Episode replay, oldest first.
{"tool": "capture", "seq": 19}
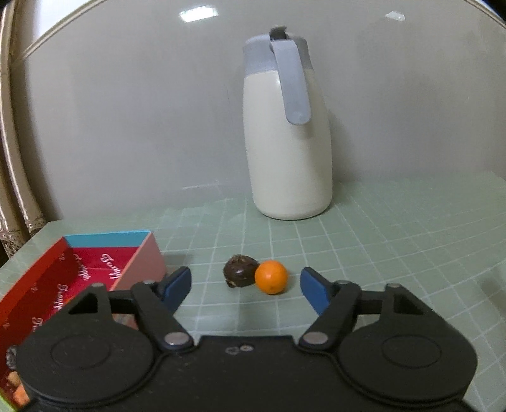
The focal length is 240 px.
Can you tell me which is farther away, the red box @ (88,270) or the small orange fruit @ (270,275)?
The red box.
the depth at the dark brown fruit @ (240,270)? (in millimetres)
225 mm.
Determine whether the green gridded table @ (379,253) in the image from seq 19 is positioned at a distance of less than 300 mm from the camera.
Yes.
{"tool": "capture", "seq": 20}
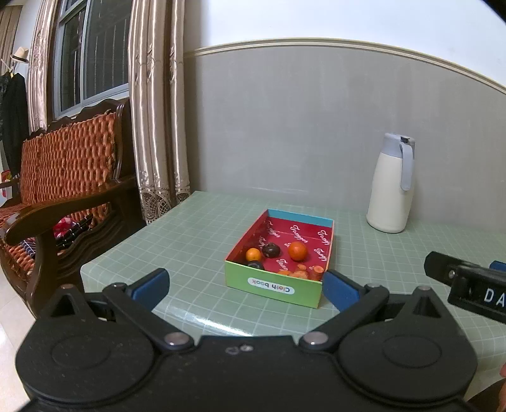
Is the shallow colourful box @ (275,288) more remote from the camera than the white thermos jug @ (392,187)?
No.
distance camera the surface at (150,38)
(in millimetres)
592 mm.
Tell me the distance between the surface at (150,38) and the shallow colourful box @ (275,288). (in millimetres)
846 mm.
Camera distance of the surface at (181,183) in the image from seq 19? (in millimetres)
480 mm.
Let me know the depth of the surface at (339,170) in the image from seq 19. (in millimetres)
449 mm.
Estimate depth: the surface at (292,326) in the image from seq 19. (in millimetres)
177 mm.
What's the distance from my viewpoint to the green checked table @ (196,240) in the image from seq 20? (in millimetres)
542 mm.
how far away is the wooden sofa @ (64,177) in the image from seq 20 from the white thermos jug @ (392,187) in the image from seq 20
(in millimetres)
1412 mm.
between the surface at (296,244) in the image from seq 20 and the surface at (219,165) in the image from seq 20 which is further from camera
The surface at (219,165) in the image from seq 20.
